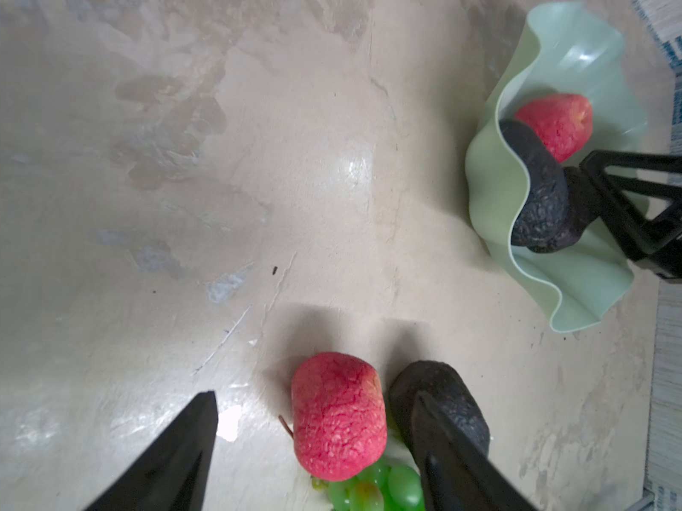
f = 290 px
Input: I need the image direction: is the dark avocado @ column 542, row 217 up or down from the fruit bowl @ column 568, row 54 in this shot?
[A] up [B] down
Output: [B] down
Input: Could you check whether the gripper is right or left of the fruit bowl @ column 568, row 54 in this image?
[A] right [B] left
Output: [B] left
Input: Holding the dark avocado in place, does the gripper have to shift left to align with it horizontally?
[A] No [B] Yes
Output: [A] No
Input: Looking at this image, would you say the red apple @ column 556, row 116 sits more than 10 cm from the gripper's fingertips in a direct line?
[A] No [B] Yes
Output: [B] Yes
